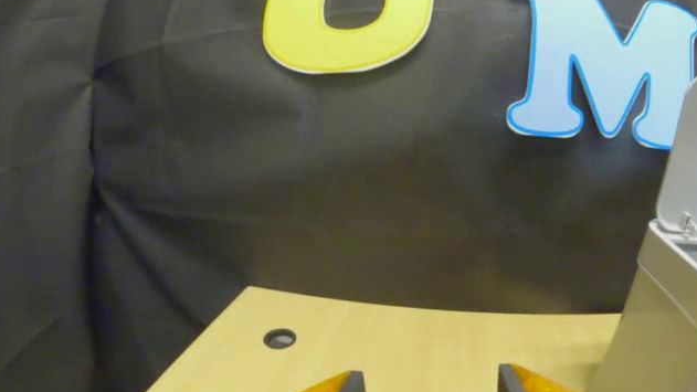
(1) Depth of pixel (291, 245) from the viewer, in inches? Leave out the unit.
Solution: 25.8
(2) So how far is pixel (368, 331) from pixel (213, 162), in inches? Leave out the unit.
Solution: 18.1
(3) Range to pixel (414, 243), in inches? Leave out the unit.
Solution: 23.0
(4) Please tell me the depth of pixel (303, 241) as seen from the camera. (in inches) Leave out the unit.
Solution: 25.4
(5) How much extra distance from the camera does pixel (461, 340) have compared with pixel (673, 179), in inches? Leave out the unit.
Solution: 10.5
